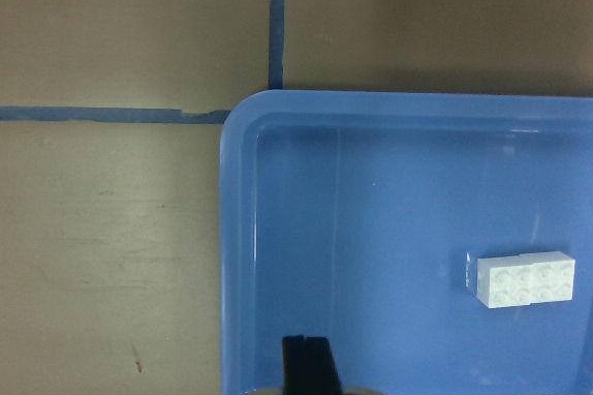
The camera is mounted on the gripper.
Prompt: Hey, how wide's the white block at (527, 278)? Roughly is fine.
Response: 4 cm

